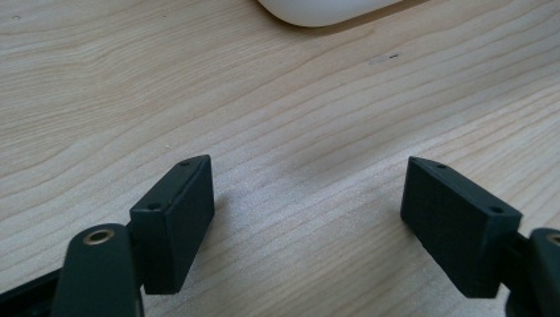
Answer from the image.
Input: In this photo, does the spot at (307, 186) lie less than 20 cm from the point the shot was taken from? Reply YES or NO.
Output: YES
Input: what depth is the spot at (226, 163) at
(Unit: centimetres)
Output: 11.6 cm from the camera.
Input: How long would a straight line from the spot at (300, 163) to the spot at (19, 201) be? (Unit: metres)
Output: My estimate is 0.109 m.
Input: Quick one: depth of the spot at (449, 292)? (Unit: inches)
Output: Roughly 3.7 in.
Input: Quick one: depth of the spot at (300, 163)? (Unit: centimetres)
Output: Roughly 11.6 cm from the viewpoint.
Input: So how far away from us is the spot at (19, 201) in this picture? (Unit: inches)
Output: I'd estimate 4.3 in.
